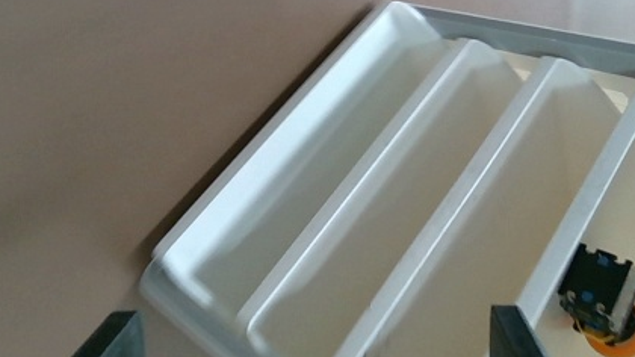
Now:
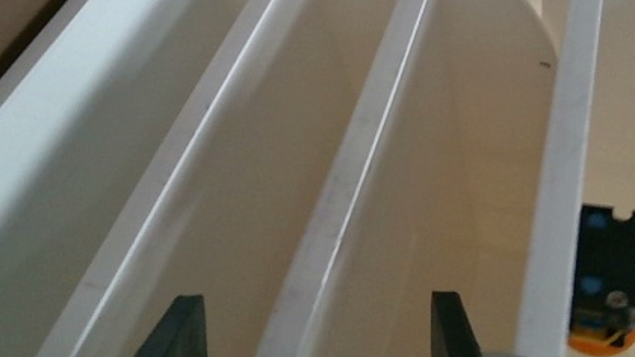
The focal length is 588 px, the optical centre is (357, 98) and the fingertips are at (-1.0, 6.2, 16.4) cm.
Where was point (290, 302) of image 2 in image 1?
[408, 260]
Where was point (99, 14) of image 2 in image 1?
[334, 76]
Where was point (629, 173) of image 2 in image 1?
out of view
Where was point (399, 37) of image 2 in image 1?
[507, 122]
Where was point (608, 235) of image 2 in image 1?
[606, 271]
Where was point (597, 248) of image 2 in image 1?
[596, 276]
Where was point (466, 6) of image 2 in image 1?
[571, 100]
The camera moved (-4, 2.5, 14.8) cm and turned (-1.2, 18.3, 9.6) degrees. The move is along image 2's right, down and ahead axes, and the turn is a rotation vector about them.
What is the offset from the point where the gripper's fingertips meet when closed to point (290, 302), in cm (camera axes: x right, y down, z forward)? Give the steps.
Match in image 1: (408, 260)
Lens distortion: small
Without the rotation = (408, 260) rotated by (1.2, -18.3, -9.6) degrees = (245, 254)
Parallax in y = 254 - 302 = -48 px
Pixels from centre = 254 - 98 = 156 px
Depth = (focal length · move down - pixels from centre · move ahead) / parallax = (588 · 2.5 - 156 · 14.8) / (-48) = (1470 - 2308.8) / (-48) = -838.8 / (-48) = 17.5 cm
Right of the camera = (x - centre x) · depth / focal length = (290 - 357) · 17.5 / 588 = -2.0 cm
Down from the camera = (y - centre y) · depth / focal length = (302 - 98) · 17.5 / 588 = 6.1 cm
From the fingertips = (right, down, depth) - fingertips = (-2.0, 6.1, 17.5) - (-1.0, 6.2, 16.4) = (-1.0, -0.1, 1.1) cm
Would the fingertips close on that exact spot? maybe
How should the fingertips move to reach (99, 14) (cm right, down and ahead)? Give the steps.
Match in image 1: (334, 76)
Lens distortion: small
Without the rotation = (334, 76) rotated by (1.2, -18.3, -9.6) degrees = (133, 83)
Parallax in y = 83 - 14 = 69 px
Pixels from centre = 83 - 98 = -15 px
Depth = (focal length · move down - pixels from centre · move ahead) / parallax = (588 · 2.5 - (-15) · 14.8) / 69 = (1470 - (-222)) / 69 = 1692 / 69 = 24.5 cm
Right of the camera = (x - centre x) · depth / focal length = (99 - 357) · 24.5 / 588 = -10.8 cm
Down from the camera = (y - centre y) · depth / focal length = (14 - 98) · 24.5 / 588 = -3.5 cm
From the fingertips = (right, down, depth) - fingertips = (-10.8, -3.5, 24.5) - (-1.0, 6.2, 16.4) = (-9.8, -9.7, 8.1) cm
Would the fingertips close on that exact spot? no
